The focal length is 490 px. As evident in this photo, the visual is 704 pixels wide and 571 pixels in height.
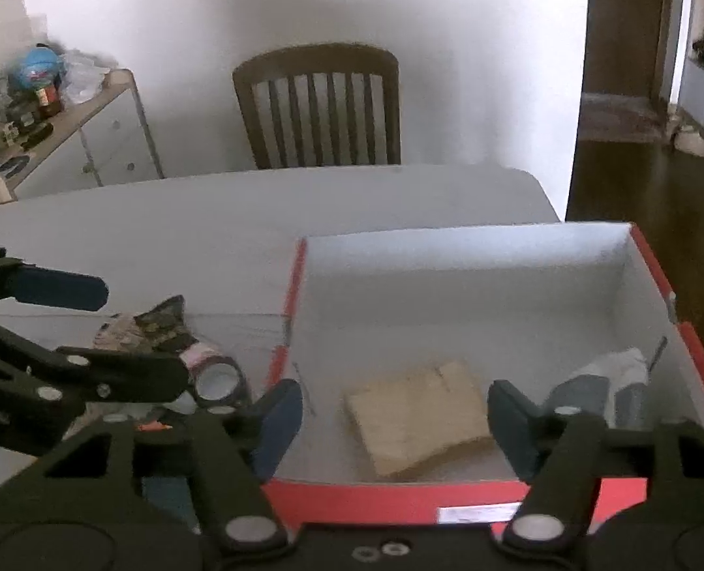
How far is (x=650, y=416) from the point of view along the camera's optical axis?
11.71 inches

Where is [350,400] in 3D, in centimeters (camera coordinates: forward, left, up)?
(35.8, 0.2, -8.6)

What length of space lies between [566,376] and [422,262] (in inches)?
6.08

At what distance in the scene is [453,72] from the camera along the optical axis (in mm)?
1172

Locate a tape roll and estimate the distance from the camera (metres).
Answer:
(218, 382), 0.409 metres

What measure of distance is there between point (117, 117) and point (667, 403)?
4.503ft

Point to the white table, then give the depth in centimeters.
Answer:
(199, 222), 62.5 centimeters

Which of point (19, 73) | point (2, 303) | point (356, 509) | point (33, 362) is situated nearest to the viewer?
point (33, 362)

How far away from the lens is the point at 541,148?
1288 millimetres

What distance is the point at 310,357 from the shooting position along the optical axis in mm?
388

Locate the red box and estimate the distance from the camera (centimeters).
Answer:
[695,352], 24.7 centimeters

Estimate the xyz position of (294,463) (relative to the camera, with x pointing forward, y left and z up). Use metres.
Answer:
(0.351, 0.045, -0.135)

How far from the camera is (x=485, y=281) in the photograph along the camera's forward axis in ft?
1.307

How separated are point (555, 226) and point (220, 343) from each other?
12.66 inches

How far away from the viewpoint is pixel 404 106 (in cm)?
125.6

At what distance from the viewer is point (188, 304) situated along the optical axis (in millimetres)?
507

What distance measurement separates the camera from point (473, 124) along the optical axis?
1268mm

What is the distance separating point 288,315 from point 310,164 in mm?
1109

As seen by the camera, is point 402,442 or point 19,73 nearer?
point 402,442

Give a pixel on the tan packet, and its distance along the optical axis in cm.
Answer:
[417,414], 33.6 cm

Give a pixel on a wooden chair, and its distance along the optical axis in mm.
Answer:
[320, 108], 1265 mm

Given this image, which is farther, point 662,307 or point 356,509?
point 662,307
